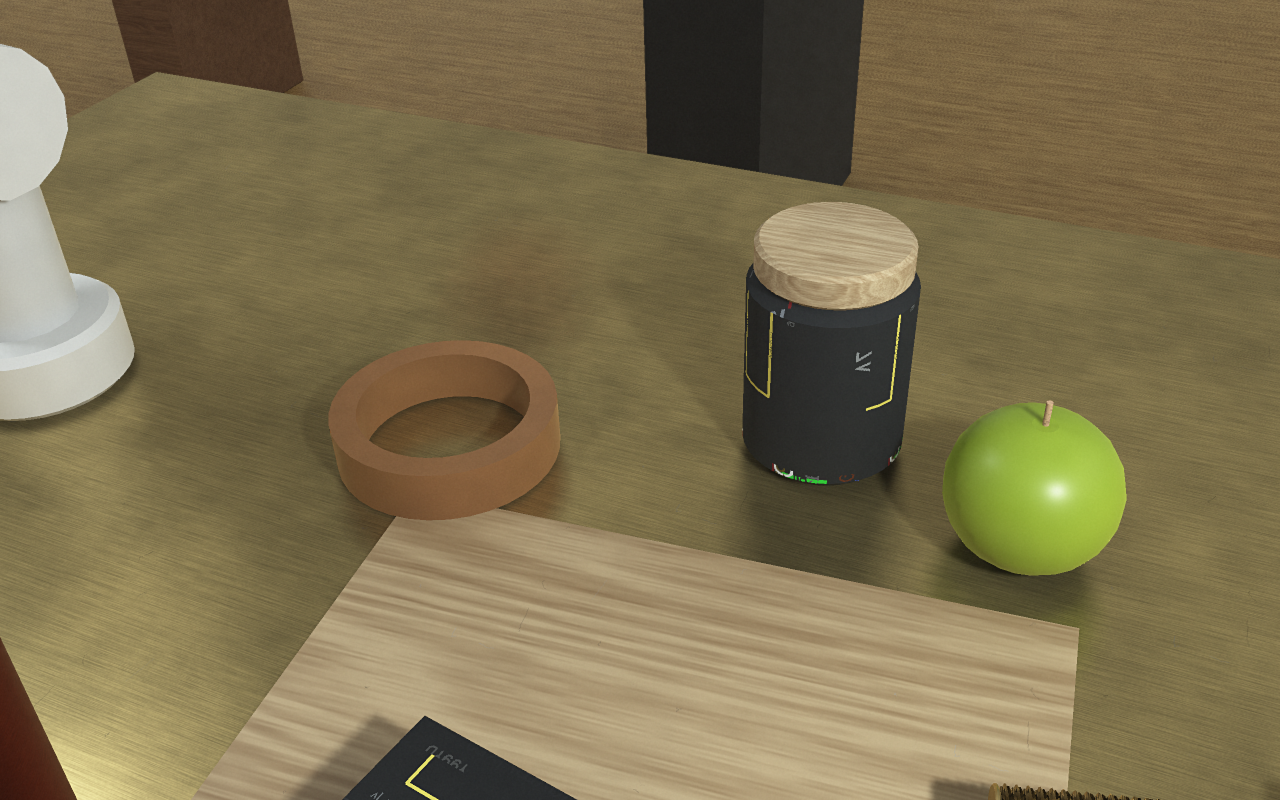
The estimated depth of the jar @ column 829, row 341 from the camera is 487 millimetres.
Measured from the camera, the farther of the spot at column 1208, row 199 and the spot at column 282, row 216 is the spot at column 1208, row 199.
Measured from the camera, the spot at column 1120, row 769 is 417 millimetres away.
